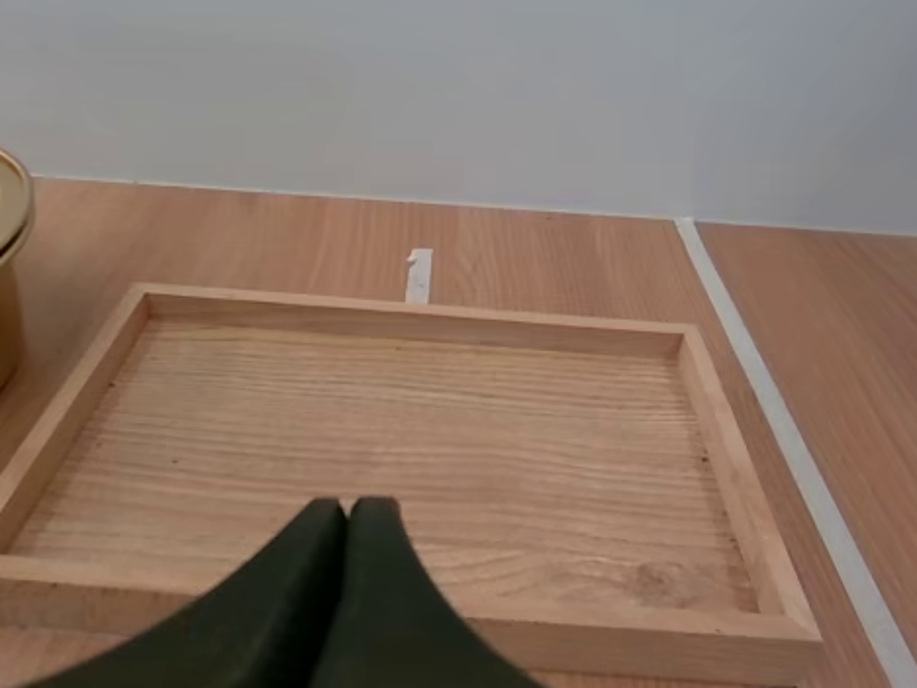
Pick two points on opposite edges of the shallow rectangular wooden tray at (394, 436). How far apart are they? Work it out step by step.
Real span ≈ 26.0 cm
Edges: (16, 452), (768, 509)
Apparent span = √((768 − 16)² + (509 − 452)²) = 754 px
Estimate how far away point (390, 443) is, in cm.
29.6
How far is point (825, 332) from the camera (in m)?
0.392
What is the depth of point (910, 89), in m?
0.432
